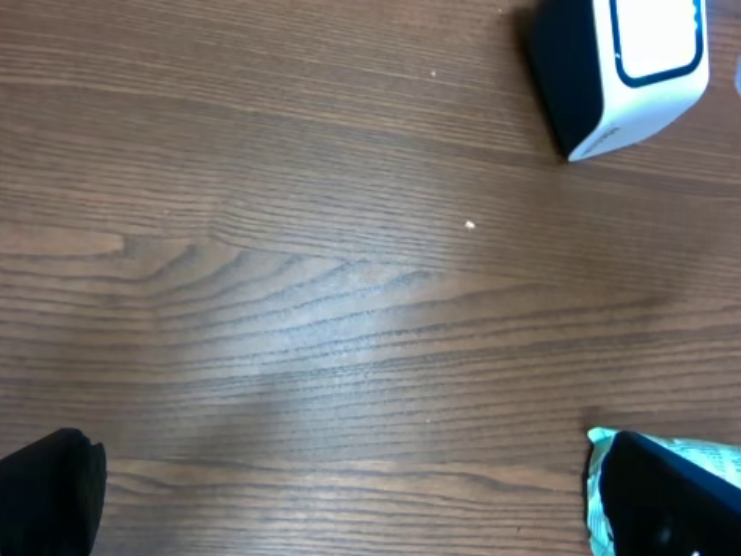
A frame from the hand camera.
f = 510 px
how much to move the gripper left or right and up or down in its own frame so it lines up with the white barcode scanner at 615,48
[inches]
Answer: It's 6.7 inches right and 2.6 inches up in the gripper's frame.
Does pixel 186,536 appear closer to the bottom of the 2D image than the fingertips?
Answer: Yes.
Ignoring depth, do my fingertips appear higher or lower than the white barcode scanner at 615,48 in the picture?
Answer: In the picture, the fingertips appear lower than the white barcode scanner at 615,48.
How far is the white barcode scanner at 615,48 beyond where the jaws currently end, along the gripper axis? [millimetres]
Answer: Something like 263 millimetres.
